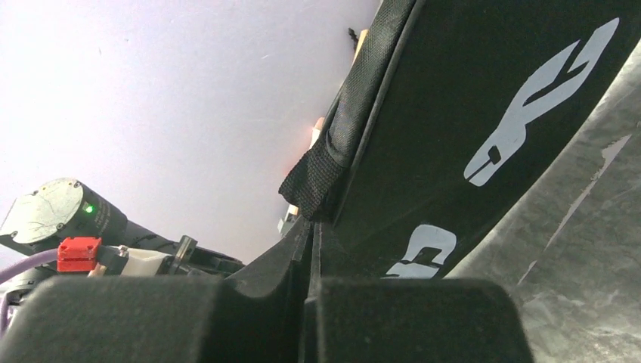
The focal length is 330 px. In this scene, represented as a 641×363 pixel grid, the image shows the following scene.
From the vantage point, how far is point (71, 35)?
1.830 feet

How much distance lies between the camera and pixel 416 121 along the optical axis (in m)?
0.12

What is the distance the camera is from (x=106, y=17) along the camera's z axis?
0.56 meters

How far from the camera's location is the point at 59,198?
24.6 cm

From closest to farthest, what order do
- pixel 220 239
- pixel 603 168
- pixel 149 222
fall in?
pixel 603 168 < pixel 149 222 < pixel 220 239

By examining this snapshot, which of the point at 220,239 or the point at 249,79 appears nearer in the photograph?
the point at 249,79

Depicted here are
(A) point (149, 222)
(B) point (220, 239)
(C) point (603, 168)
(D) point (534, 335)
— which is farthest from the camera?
(B) point (220, 239)

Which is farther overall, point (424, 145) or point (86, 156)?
point (86, 156)

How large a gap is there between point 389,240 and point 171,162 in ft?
2.14

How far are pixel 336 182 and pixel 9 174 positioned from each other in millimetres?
792

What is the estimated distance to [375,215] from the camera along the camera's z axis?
152 millimetres

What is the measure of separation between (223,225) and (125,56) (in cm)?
42.2

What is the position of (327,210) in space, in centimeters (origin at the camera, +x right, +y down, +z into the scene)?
(0.1, 1.3, 13.4)

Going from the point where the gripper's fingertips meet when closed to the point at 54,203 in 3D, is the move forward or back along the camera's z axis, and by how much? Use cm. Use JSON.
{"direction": "forward", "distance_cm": 9.5}

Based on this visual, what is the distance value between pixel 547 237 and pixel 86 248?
0.34 m

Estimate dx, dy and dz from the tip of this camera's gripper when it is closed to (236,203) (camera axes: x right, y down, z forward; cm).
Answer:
(-21.4, 3.9, 65.0)

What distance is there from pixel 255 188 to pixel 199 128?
191 millimetres

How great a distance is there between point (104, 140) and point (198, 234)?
0.967ft

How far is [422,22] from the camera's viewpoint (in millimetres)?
100

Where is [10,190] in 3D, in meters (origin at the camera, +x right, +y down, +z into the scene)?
(-0.627, 0.020, 0.645)

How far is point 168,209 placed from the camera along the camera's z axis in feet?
2.48

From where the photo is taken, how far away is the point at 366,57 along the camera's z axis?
10.9 centimetres

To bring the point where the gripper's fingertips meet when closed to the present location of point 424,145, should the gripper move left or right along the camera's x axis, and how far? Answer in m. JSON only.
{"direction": "right", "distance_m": 0.047}

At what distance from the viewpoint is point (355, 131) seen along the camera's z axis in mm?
117

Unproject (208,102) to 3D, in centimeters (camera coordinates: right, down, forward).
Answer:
(-24.3, -15.9, 67.2)

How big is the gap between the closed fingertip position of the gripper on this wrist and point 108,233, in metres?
0.21

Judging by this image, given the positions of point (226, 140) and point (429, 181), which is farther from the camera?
point (226, 140)
